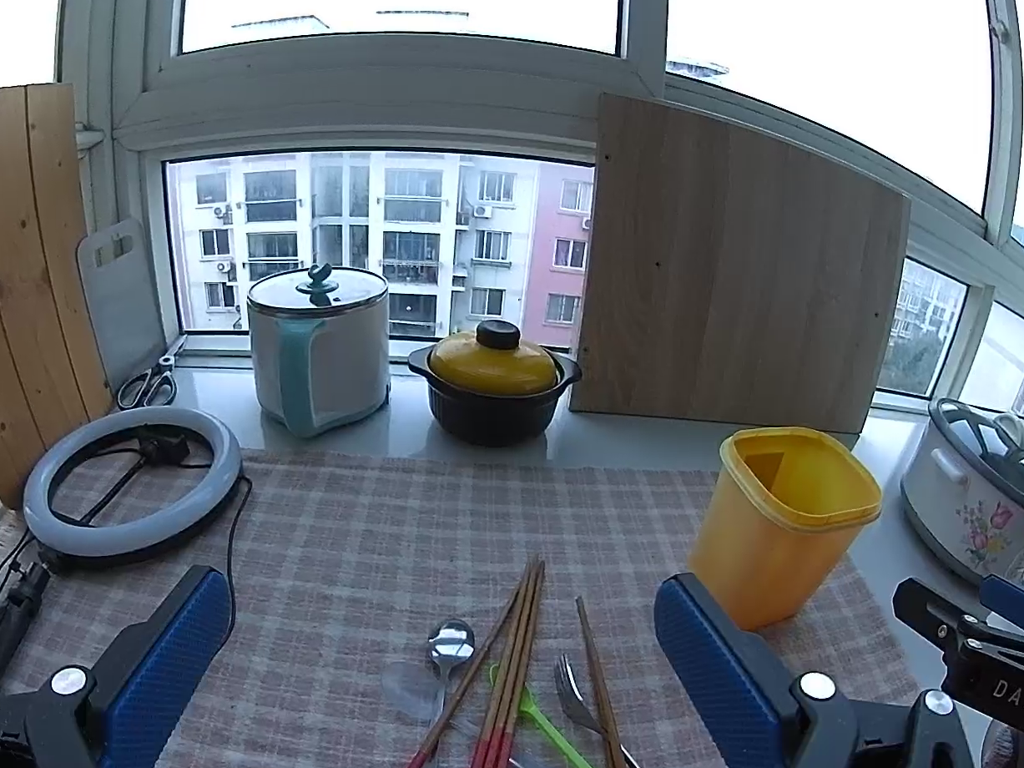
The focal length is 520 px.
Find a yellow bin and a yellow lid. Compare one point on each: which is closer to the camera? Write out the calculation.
Yellow bin: at (808, 517), depth ≈ 27.8 cm
Yellow lid: at (487, 361), depth ≈ 55.5 cm
Comparison: 27.8 < 55.5
Answer: yellow bin
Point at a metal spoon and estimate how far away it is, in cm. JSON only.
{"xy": [451, 640], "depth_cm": 36.2}
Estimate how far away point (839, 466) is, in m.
0.355
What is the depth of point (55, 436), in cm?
49.0
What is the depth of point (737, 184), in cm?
52.2
